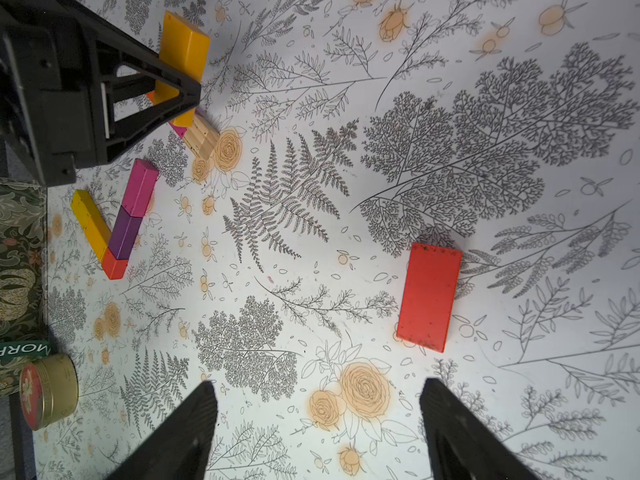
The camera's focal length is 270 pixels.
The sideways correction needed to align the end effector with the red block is 0.070 m right.
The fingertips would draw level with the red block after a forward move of 0.074 m.
